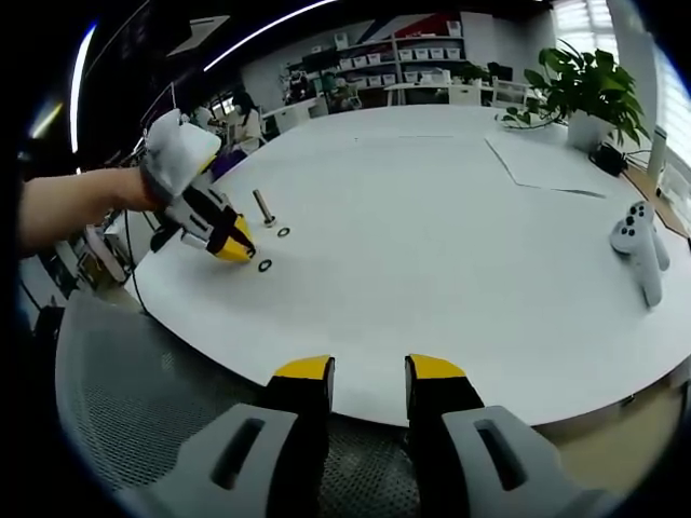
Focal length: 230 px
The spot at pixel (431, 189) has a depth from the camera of 0.31 metres.
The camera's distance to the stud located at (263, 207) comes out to 0.31 metres.
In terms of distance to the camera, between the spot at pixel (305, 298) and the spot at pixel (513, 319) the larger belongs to the spot at pixel (305, 298).
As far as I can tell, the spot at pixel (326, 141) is 0.61 metres from the camera.
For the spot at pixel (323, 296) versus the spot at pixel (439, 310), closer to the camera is the spot at pixel (439, 310).
